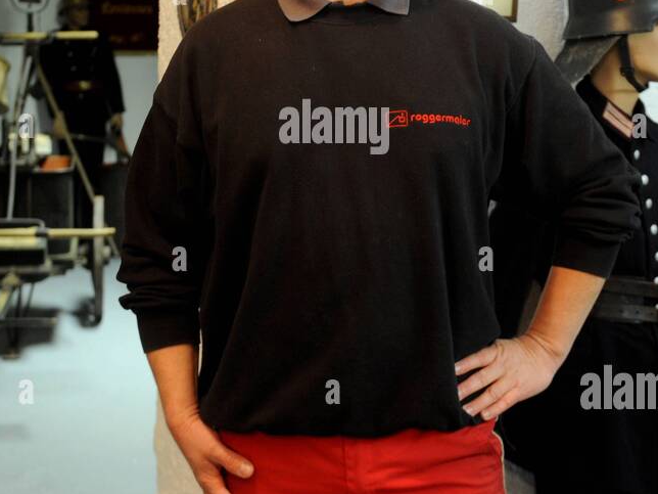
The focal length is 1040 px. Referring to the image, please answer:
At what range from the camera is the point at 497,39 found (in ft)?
4.74

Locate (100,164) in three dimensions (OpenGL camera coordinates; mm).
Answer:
(-1651, 601, -7532)

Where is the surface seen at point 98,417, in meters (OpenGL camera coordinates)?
(-0.97, -0.71, -4.44)

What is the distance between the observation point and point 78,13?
792cm

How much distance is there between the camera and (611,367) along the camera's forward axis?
7.23 ft

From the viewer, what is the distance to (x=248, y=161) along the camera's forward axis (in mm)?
1355

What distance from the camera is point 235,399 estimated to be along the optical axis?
1400 mm

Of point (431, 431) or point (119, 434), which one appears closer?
point (431, 431)

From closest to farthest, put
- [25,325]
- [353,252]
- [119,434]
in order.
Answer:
[353,252] → [119,434] → [25,325]

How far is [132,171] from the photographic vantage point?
1457mm

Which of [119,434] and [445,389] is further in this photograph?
[119,434]

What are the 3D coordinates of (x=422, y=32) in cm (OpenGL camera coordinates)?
(13, 29, -140)

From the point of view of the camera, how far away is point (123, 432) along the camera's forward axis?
14.1 feet

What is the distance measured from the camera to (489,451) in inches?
58.3

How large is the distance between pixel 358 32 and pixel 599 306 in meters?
1.07

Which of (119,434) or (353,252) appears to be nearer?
(353,252)

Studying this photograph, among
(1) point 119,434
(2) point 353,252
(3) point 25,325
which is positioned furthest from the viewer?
(3) point 25,325

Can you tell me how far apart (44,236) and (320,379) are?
13.5 feet

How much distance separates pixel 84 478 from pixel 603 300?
2.29 metres

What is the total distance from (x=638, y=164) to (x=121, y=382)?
10.7 ft

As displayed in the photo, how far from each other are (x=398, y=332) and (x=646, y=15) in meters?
1.11

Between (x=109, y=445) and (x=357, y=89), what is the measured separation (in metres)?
3.09

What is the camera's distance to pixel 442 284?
1357mm
